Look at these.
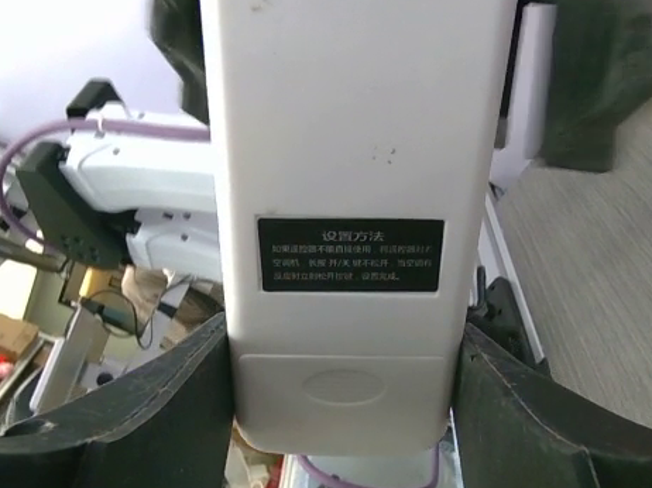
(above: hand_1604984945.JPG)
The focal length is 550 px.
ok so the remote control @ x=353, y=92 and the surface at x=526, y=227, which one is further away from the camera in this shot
surface at x=526, y=227
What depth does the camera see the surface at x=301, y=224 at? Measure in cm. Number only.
10.9
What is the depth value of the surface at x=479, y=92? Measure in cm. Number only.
9.8
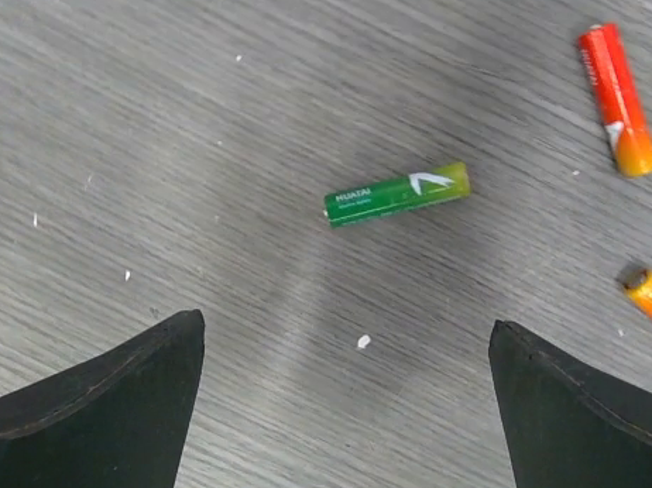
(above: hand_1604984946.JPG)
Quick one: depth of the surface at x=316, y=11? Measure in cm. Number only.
16.3
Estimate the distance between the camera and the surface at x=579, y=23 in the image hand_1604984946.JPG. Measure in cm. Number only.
15.5
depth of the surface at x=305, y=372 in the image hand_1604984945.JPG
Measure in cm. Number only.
12.5
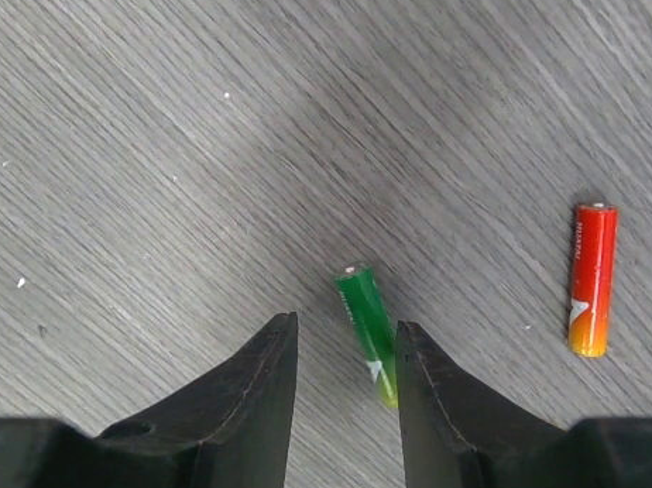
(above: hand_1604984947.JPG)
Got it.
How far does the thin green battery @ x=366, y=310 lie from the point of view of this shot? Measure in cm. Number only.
15.1
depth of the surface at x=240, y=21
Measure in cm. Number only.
13.9
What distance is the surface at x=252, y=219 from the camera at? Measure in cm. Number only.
15.2
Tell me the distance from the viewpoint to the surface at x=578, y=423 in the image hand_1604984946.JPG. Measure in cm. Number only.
8.8
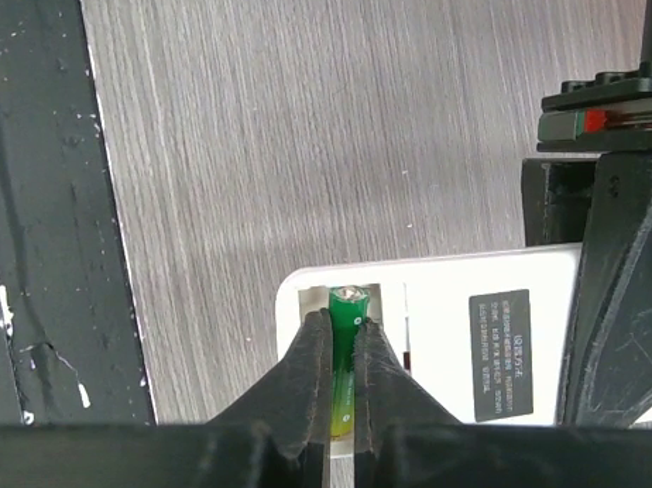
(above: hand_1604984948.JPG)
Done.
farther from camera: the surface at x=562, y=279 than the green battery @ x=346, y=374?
Yes
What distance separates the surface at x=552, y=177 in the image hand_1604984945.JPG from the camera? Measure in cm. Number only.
56.9
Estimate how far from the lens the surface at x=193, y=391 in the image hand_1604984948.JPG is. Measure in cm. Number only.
31.1
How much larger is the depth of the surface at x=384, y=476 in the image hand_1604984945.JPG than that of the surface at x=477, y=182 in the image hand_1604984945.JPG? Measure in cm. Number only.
48.4
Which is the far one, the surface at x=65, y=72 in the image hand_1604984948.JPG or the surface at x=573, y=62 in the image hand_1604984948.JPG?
surface at x=573, y=62 in the image hand_1604984948.JPG
